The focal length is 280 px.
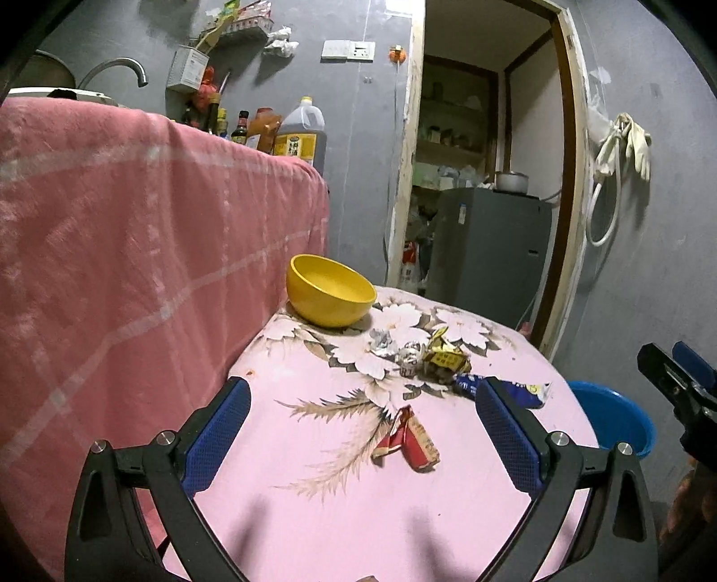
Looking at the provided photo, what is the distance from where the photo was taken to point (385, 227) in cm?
83.0

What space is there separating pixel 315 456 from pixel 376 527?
7.6 centimetres

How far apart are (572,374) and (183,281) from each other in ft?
4.244

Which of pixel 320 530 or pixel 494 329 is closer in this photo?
pixel 320 530

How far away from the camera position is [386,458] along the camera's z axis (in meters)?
0.201

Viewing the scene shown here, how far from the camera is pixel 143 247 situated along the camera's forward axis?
128 mm

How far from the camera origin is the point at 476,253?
1.186 metres

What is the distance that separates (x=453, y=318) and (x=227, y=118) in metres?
0.933

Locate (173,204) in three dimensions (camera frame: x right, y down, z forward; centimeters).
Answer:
(-12.9, -6.7, 15.0)

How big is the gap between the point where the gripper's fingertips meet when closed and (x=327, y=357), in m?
0.196

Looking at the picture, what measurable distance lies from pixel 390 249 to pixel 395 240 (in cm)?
3.4

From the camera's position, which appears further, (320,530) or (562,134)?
(562,134)

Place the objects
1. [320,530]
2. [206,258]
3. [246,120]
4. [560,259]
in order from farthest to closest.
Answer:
[560,259]
[246,120]
[206,258]
[320,530]

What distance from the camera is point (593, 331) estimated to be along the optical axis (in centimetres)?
79.4

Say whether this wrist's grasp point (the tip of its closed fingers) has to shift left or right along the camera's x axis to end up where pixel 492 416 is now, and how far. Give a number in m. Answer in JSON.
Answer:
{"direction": "right", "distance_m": 0.050}

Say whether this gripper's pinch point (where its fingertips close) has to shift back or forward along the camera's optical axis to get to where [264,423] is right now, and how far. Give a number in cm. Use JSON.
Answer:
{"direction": "forward", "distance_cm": 8.1}

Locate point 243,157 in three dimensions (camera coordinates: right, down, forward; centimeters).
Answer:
(-12.0, -14.8, 23.6)

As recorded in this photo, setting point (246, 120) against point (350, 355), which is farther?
point (246, 120)

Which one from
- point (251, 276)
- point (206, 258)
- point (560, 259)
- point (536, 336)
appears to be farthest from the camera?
point (536, 336)

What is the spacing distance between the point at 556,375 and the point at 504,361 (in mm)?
101

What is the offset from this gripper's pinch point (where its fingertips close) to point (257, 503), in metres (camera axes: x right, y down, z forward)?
(-0.070, 0.105, 0.012)

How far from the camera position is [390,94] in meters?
0.680

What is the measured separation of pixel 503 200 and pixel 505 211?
5.2 centimetres

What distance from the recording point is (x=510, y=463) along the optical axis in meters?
0.069

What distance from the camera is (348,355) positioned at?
0.336 meters

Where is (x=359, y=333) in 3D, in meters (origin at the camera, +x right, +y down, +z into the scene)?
(-0.001, 0.047, 0.400)

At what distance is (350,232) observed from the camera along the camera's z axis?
834mm
